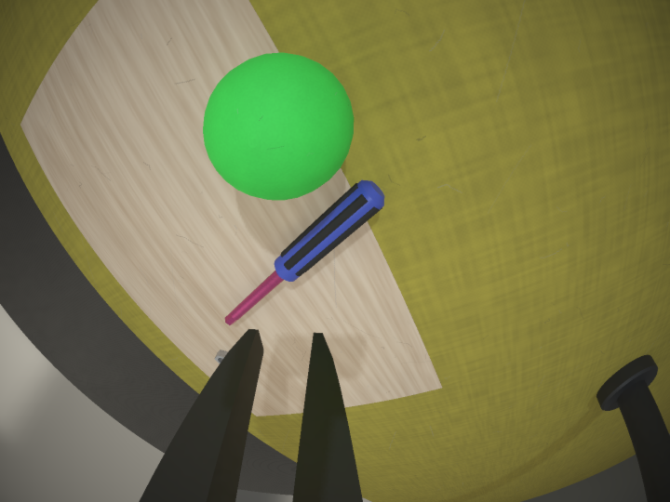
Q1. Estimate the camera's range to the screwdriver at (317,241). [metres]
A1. 0.146 metres

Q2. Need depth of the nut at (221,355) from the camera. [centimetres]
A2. 22.8 centimetres

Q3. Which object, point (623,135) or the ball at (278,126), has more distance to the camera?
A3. Point (623,135)

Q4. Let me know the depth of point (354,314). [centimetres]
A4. 19.4 centimetres

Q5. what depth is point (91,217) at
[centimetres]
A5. 17.3 centimetres

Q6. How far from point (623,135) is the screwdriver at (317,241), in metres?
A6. 0.187 metres

